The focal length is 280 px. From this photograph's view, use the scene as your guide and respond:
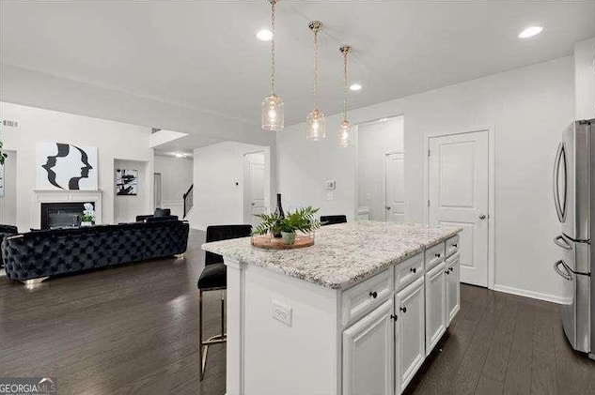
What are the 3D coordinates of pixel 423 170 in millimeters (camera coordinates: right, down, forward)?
(1858, -402, 4130)

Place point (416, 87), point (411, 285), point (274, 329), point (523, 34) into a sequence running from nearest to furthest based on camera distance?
1. point (274, 329)
2. point (411, 285)
3. point (523, 34)
4. point (416, 87)

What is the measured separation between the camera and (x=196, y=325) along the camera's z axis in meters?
2.69

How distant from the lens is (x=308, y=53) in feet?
9.79

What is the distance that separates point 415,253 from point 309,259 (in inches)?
29.4

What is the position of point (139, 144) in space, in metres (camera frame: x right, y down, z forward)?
(-4.85, -1.62, 8.66)

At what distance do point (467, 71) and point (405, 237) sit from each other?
8.55 ft

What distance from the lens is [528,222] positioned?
3.31 m

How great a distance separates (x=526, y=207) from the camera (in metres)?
3.31

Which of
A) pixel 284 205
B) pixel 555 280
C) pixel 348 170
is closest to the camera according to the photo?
pixel 555 280

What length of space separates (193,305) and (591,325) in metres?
3.55

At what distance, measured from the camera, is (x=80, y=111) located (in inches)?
148

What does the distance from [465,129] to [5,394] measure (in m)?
5.01

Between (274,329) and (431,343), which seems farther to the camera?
(431,343)

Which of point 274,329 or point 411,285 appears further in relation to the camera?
point 411,285

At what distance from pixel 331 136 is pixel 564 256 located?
12.3 ft

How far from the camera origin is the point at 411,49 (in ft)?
9.52

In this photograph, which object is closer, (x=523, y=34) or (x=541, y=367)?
(x=541, y=367)

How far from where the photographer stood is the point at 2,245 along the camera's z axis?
12.8ft

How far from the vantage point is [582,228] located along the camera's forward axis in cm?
211

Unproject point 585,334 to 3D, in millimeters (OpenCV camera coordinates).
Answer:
(2176, 1038, 2115)

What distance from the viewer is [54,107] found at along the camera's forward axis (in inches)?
141

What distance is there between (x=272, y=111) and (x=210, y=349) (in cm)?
201
